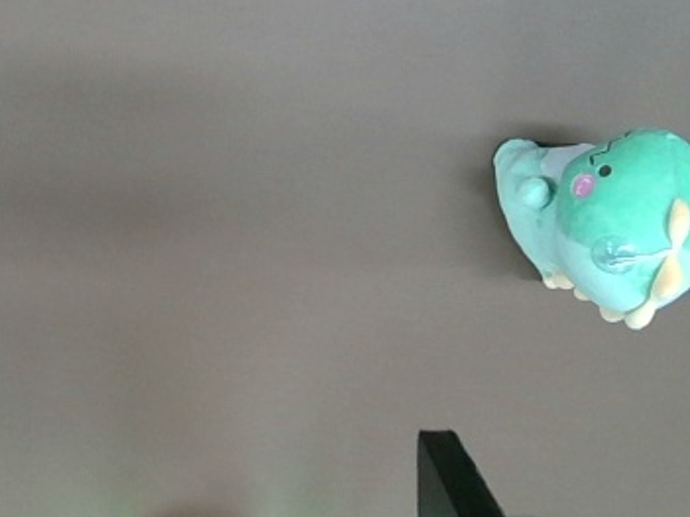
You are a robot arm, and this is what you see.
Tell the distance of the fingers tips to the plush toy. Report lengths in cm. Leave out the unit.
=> 41.1
